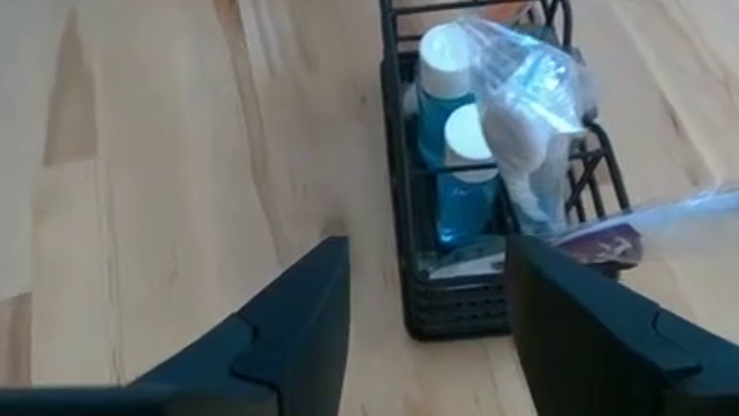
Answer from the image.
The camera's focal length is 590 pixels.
Q1. what in-plane offset gets the end effector aligned with the white cap @ (x=444, y=75) in the wrist cam view
Answer in cm. Use a full sentence.
A1. You point straight at the white cap @ (x=444, y=75) after moving 1.3 centimeters to the right and 0.5 centimeters up.

Q2. From where this photo was taken, how far away is the small blue bottle @ (x=468, y=188)? Answer in cm. Use a full sentence.
A2. The camera is separated from the small blue bottle @ (x=468, y=188) by 23.3 centimeters.

Q3. What is the projected distance from the fingertips to the white cap @ (x=444, y=75) along the approach direction? Answer in cm. Use a full sentence.
A3. Depth-wise, along the approach, the white cap @ (x=444, y=75) lies in front of the fingers by 12.2 centimeters.

Q4. Does the ray from the fingers go within 2.6 centimeters of the small blue bottle @ (x=468, y=188)?
A4. no

